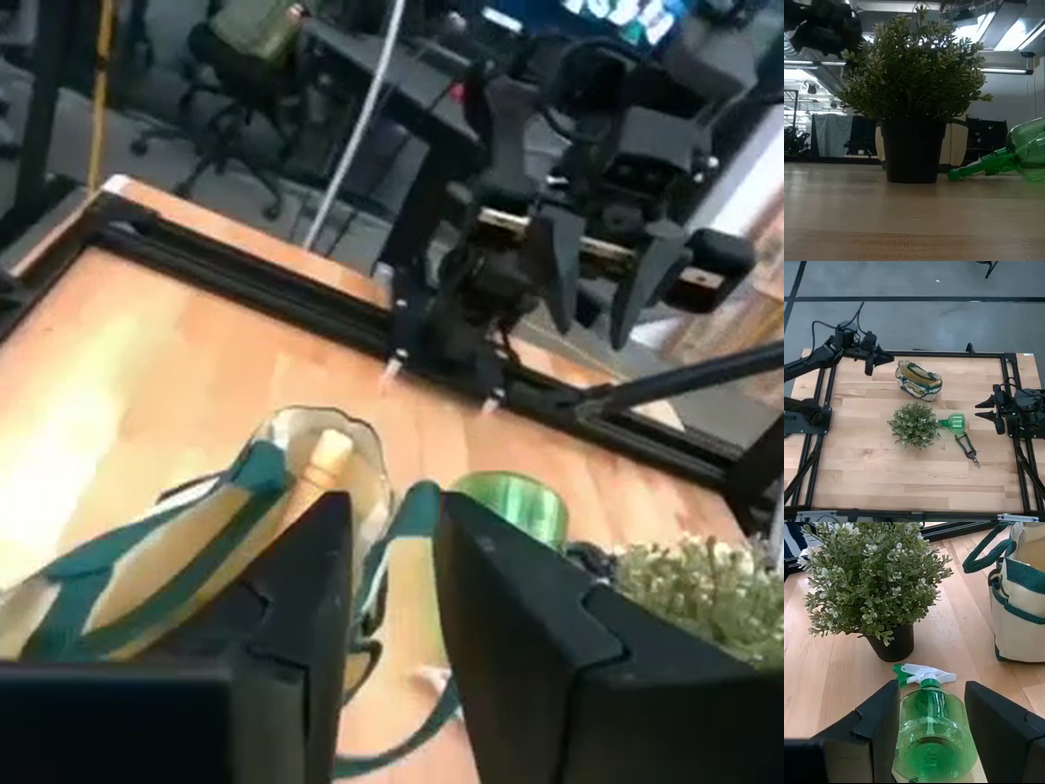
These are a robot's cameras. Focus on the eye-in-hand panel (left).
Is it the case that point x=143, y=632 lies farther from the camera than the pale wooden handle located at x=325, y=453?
no
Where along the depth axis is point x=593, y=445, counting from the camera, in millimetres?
Estimated at 768 millimetres.
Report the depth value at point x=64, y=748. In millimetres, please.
It's roughly 34 millimetres from the lens.
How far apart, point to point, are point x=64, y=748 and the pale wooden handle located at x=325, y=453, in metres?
Estimated: 0.290 metres.
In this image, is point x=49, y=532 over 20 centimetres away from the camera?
yes
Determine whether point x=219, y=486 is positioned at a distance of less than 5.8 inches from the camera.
no
